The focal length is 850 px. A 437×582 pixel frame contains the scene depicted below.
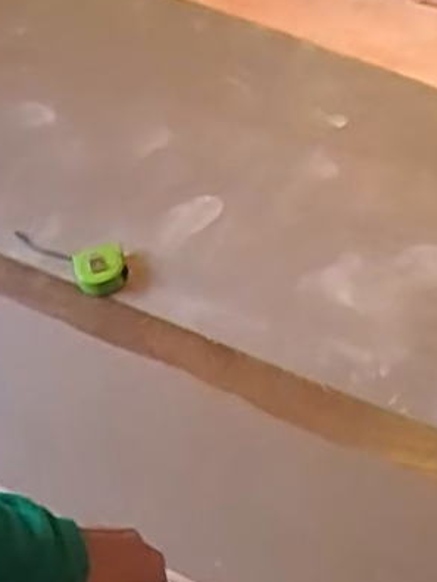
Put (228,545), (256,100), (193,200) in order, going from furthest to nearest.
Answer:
(256,100) → (193,200) → (228,545)

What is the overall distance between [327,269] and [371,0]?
2.022 ft

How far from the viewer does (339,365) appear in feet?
3.887

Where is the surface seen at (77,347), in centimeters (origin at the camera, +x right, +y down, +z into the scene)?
(-20.6, 8.4, 126.2)

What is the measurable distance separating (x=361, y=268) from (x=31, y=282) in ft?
1.670

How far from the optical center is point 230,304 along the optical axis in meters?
1.264

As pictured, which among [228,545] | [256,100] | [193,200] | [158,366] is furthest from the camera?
[256,100]

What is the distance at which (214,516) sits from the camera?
114.5cm

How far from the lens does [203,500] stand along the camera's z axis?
1.160m

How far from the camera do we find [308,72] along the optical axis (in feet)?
5.009

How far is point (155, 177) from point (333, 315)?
0.427m

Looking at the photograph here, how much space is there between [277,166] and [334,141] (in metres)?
0.104

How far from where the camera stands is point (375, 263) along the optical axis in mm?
1263

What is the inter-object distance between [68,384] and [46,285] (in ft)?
0.586

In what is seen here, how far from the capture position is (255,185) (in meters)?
1.421

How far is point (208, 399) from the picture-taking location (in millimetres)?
1212

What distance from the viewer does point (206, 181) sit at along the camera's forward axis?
1.448 metres

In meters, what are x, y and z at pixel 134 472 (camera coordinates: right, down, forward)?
(-0.118, 0.255, 1.182)

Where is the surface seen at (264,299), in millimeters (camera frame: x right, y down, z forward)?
(68, 12, 1257)

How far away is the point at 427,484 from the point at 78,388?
512mm

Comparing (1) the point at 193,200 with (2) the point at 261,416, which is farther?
(1) the point at 193,200

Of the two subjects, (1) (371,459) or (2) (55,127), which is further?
(2) (55,127)

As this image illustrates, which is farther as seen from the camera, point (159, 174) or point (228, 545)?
point (159, 174)
